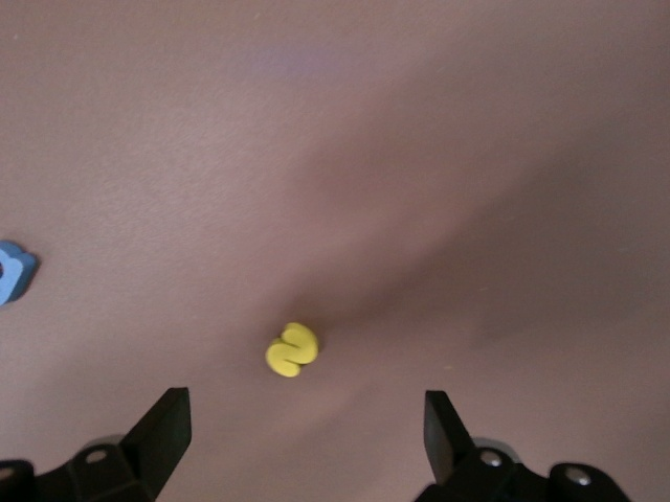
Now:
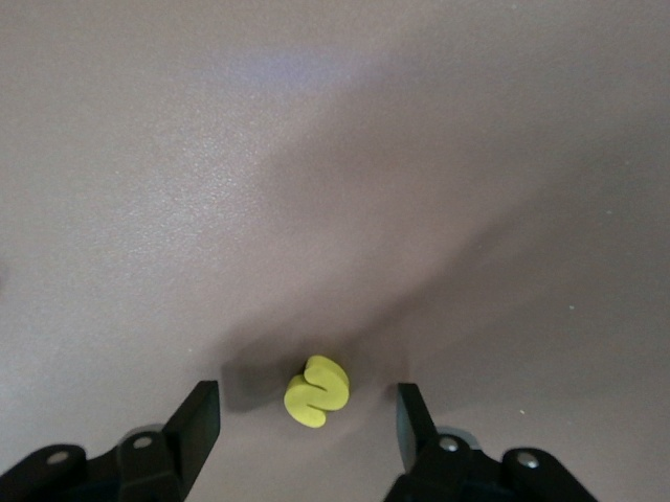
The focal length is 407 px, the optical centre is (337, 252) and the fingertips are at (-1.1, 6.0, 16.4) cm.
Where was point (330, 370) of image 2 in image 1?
[303, 333]
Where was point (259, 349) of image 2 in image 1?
[247, 318]
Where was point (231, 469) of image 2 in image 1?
[223, 412]
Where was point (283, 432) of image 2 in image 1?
[264, 381]
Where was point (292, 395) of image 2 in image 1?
[272, 352]
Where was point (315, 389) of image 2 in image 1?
[290, 347]
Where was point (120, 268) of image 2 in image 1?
[139, 253]
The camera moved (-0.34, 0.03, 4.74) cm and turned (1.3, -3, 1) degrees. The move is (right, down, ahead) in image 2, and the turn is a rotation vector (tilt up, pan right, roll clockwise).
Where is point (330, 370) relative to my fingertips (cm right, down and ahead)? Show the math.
In image 1: (303, 333)
Lens distortion: small
Without the rotation = (303, 333) rotated by (-1.3, 3, -1) degrees = (326, 343)
Shift in y = 343 − 370 = -27 px
Pixels from centre = 343 − 252 = 91 px
Depth = (focal length × move down − pixels from centre × move ahead) / shift = (407 × 0.03 − 91 × 4.74) / (-27) = (12.21 − 431.34) / (-27) = -419.13 / (-27) = 15.5 cm
Right of the camera = (x − centre x) × depth / focal length = (330 − 337) × 15.5 / 407 = -0.3 cm
Down from the camera = (y − centre y) × depth / focal length = (370 − 252) × 15.5 / 407 = 4.5 cm
Offset = (right, down, depth) − fingertips = (-0.3, 4.5, 15.5) − (-1.1, 6.0, 16.4) = (0.8, -1.5, -0.9) cm
If I closed now, would that point be between the fingertips? maybe
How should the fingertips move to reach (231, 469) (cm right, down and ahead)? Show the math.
In image 1: (223, 412)
Lens distortion: small
Without the rotation = (223, 412) rotated by (-1.3, 3, -1) degrees = (248, 422)
Shift in y = 422 − 469 = -47 px
Pixels from centre = 422 − 252 = 170 px
Depth = (focal length × move down − pixels from centre × move ahead) / shift = (407 × 0.03 − 170 × 4.74) / (-47) = (12.21 − 805.8) / (-47) = -793.59 / (-47) = 16.9 cm
Right of the camera = (x − centre x) × depth / focal length = (231 − 337) × 16.9 / 407 = -4.4 cm
Down from the camera = (y − centre y) × depth / focal length = (469 − 252) × 16.9 / 407 = 9.0 cm
Offset = (right, down, depth) − fingertips = (-4.4, 9.0, 16.9) − (-1.1, 6.0, 16.4) = (-3.3, 3.0, 0.5) cm
If I closed now, would that point be between the fingertips? no
